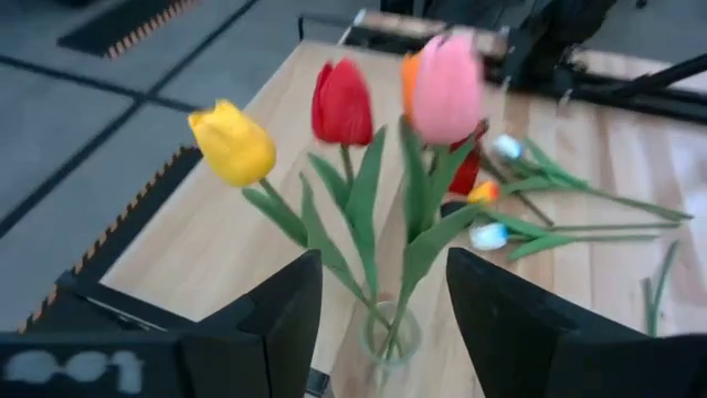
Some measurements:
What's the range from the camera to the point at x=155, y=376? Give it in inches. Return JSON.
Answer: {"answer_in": 1.4}
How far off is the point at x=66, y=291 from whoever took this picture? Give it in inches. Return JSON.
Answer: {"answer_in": 10.3}
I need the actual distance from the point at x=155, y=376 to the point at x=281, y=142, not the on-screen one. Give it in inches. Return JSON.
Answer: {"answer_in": 14.0}
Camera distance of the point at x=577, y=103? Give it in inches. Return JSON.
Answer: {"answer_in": 25.6}
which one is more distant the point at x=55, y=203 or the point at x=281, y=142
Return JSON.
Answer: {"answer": "point at x=55, y=203"}
